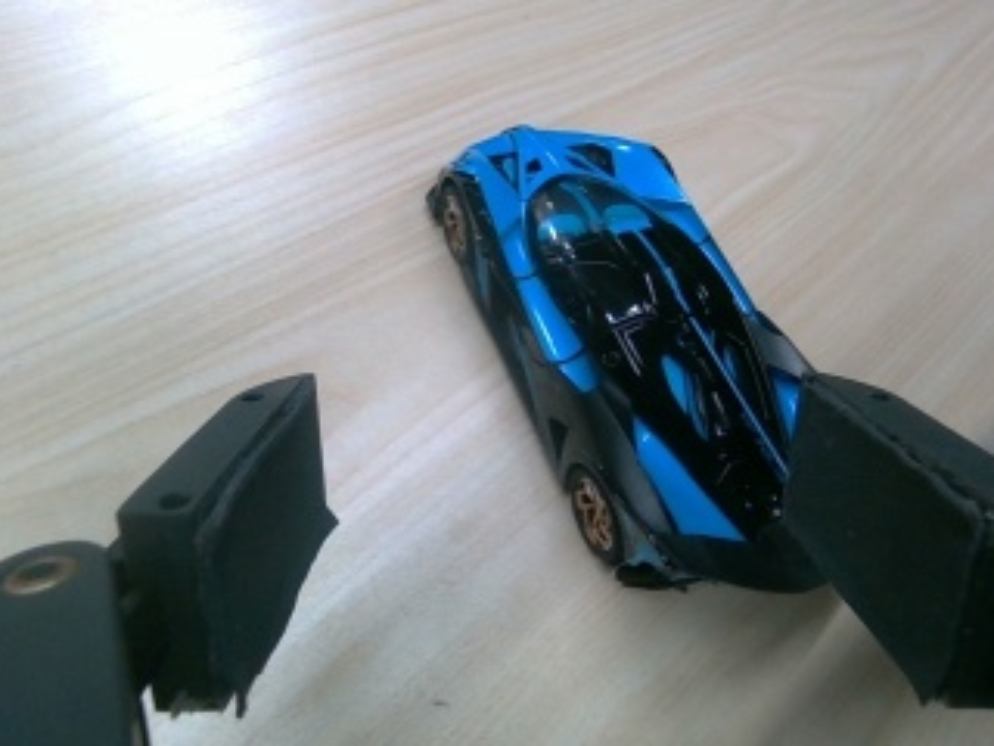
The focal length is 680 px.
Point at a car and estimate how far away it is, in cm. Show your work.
Position in the image: (656, 371)
Endpoints: (533, 417), (758, 311)
Size in pixels = sqrt((758 - 533)^2 + (417 - 311)^2) = 249 px
True size ≈ 6.1 cm
Depth = focal length * true size / size in pixels = 680 * 6.1 / 249 = 16.7 cm
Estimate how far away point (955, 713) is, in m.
0.153
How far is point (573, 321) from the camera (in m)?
0.160
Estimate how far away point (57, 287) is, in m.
0.170
